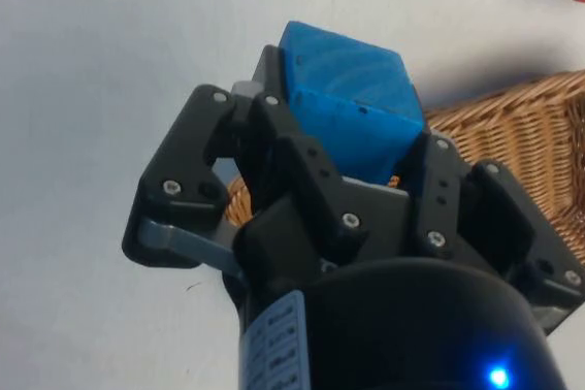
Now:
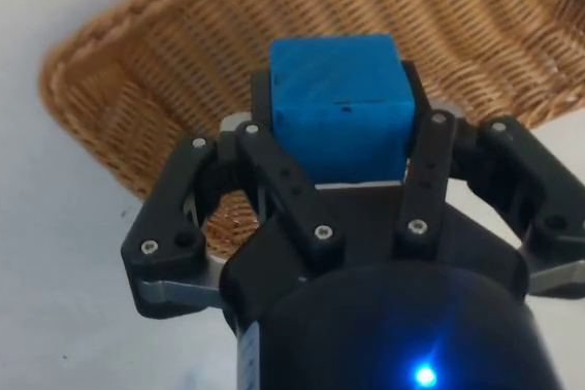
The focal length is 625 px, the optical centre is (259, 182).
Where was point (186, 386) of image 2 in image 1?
out of view
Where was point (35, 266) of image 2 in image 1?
[90, 317]
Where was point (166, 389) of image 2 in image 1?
out of view
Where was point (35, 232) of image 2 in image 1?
[107, 290]
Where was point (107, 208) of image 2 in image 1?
[179, 281]
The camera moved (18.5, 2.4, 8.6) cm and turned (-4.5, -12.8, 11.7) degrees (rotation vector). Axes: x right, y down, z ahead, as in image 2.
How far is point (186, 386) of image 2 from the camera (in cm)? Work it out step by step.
In image 1: out of view, so can't triangulate
Estimated depth ≈ 65.0 cm
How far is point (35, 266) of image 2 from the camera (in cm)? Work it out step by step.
In image 1: (90, 317)
Lens distortion: small
Corrected for the turn = (90, 317) rotated by (4.5, 12.8, -11.7) degrees = (258, 279)
Disparity in x = 258 - 35 = 223 px
Pixels from centre = 258 - 259 = -1 px
Depth = (focal length * move right - pixels from centre * move ahead) / disparity = (625 * 18.5 - (-1) * 8.6) / 223 = (11562.5 - (-8.6)) / 223 = 11571.1 / 223 = 51.9 cm
